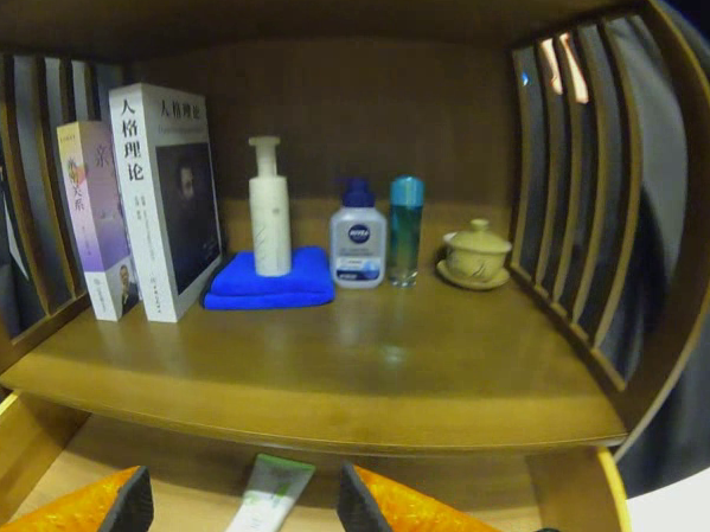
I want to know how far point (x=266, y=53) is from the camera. ~44 cm
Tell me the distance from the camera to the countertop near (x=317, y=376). ~28 cm
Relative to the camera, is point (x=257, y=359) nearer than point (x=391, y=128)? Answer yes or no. yes
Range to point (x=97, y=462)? ~27 cm
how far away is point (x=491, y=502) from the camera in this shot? ~27 cm
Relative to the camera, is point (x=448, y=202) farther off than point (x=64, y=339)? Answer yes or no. yes
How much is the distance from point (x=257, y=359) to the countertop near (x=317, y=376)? ~5 cm
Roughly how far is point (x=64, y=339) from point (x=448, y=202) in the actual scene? ~50 cm
